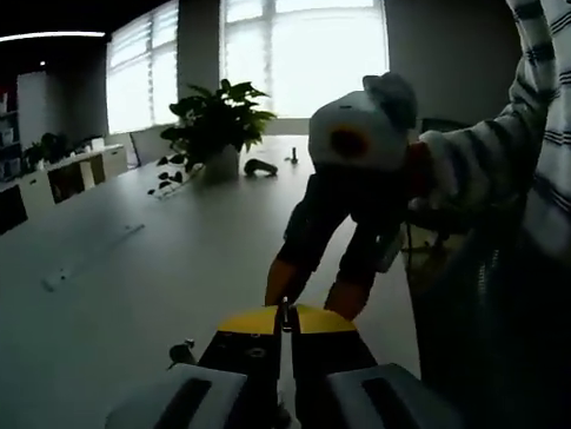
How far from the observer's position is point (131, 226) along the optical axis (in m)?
0.528

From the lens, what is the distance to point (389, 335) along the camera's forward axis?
0.256 m

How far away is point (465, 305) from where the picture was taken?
0.223 metres

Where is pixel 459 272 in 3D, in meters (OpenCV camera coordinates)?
(0.210, 0.074, 0.243)

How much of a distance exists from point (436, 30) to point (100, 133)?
491.3cm

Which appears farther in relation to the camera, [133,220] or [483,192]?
[133,220]

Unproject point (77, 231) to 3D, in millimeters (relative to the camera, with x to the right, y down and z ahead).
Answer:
(-559, 58, 496)

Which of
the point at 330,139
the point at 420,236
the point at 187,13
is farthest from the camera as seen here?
the point at 187,13

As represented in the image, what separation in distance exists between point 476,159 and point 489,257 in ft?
0.365

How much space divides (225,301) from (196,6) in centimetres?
316.8

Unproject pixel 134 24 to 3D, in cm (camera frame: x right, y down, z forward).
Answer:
(-223.8, -275.2, 234.8)

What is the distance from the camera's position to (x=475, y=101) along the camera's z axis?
5.545 ft

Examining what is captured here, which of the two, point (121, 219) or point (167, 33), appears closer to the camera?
point (121, 219)

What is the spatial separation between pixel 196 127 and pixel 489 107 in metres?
2.558

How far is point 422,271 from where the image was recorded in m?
1.292

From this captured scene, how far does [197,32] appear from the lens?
214.1 centimetres

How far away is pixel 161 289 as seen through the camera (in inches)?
13.39

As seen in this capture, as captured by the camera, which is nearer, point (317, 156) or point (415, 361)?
point (317, 156)

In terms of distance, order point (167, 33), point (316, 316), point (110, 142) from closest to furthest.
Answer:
point (316, 316) < point (167, 33) < point (110, 142)

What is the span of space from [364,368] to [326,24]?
2.655m

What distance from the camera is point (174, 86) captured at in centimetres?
262.5

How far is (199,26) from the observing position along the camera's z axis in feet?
6.908

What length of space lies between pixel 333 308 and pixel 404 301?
214mm
